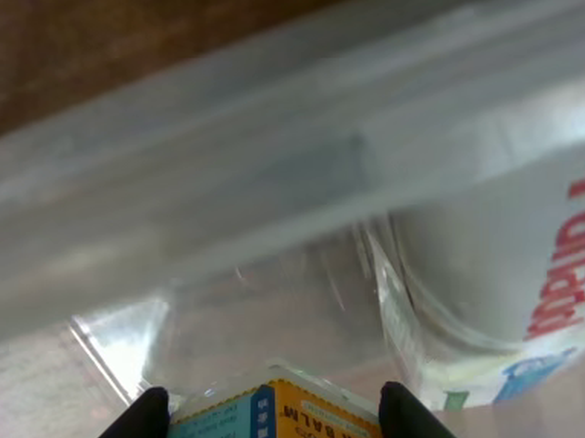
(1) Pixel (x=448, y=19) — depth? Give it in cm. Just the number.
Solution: 12.1
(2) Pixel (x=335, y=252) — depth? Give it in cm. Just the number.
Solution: 14.9
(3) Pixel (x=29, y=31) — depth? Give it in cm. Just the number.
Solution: 11.2
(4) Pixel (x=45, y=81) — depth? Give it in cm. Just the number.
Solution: 11.7
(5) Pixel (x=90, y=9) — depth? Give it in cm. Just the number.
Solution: 11.2
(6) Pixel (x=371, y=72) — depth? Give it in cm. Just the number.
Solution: 12.4
